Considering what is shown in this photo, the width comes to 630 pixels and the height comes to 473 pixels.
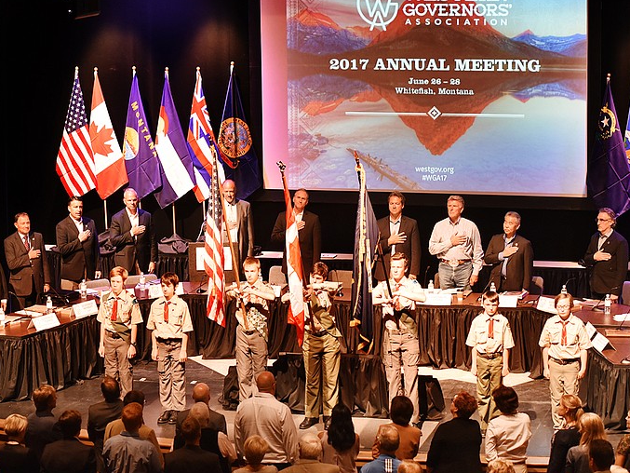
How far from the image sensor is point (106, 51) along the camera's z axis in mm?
16697

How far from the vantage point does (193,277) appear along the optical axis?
45.6 feet

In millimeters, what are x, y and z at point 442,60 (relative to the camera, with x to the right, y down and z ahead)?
(1737, -2391, 15877)

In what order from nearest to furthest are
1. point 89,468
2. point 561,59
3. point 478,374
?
point 89,468 < point 478,374 < point 561,59

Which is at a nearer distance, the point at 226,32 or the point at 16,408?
the point at 16,408

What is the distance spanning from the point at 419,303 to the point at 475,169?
4274 mm

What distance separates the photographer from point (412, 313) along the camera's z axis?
446 inches

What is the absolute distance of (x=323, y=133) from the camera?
16375 millimetres

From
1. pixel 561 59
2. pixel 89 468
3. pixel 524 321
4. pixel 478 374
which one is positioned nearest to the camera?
pixel 89 468

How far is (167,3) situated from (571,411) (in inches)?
406

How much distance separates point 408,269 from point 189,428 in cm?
618

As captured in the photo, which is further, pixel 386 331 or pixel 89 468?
pixel 386 331

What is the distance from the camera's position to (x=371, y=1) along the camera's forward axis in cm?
1595

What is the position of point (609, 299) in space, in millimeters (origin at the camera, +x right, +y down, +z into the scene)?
(3175, 680, 12559)

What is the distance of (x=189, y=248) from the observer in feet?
44.7

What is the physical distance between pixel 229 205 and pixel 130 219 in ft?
4.51

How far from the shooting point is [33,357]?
487 inches

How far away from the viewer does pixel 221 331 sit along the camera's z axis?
13991 mm

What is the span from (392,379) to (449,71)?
5.85 m

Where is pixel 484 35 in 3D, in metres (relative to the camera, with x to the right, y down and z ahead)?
(2.28, -2.70, 15.71)

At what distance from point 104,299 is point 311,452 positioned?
513 centimetres

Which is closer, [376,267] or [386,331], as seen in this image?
[386,331]

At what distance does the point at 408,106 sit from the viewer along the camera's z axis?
52.8 feet
